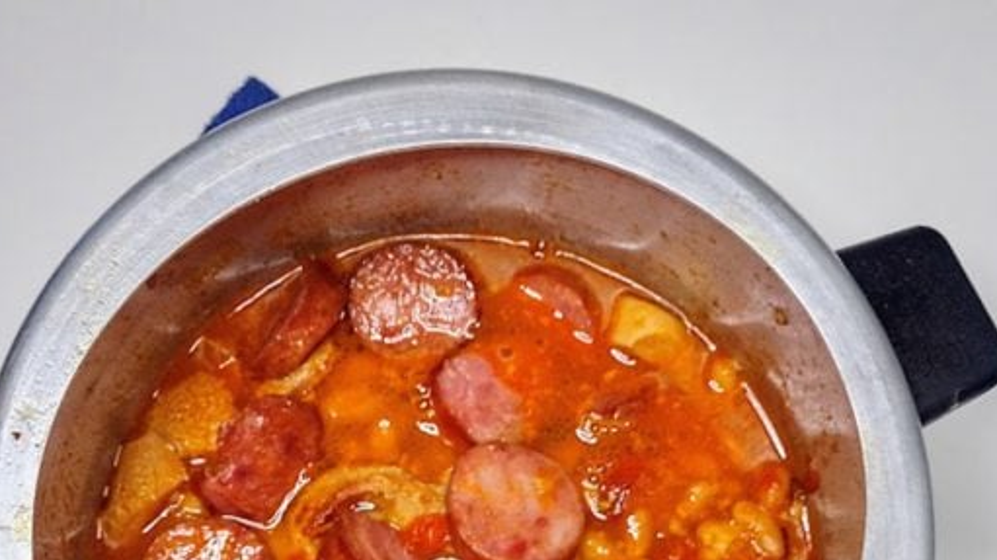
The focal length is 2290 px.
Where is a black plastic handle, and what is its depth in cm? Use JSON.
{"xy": [929, 317], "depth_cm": 59.6}
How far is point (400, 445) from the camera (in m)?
0.624
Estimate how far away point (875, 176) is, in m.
0.753
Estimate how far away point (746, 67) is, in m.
0.766
